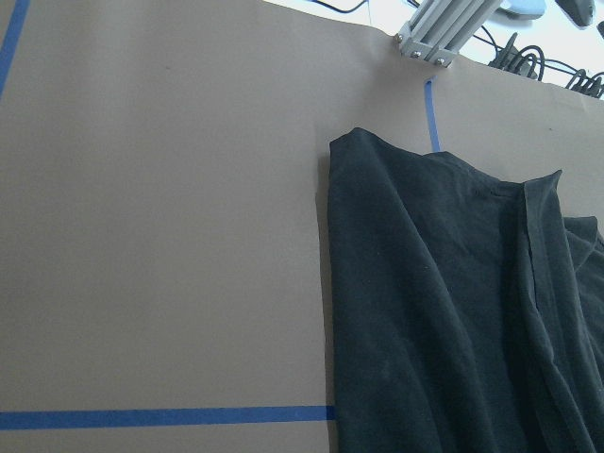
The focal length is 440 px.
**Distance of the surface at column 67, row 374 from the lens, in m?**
0.274

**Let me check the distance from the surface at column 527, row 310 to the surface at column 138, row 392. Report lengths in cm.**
34.4

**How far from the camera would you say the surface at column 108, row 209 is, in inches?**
12.7

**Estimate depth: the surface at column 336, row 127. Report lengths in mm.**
430

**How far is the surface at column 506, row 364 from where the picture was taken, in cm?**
39.2

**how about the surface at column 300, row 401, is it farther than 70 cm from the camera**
no

